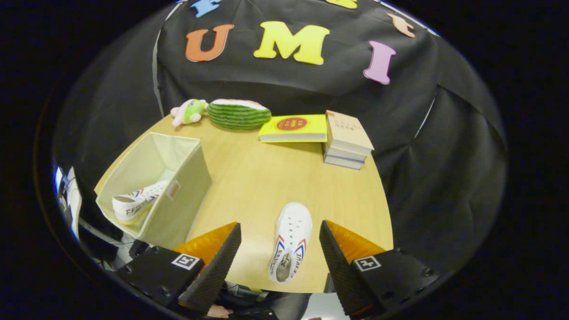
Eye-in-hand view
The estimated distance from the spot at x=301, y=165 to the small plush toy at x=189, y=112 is 0.602 m.
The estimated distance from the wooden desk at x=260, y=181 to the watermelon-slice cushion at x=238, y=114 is 0.341 m.
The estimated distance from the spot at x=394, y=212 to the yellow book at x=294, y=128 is 0.908 m.
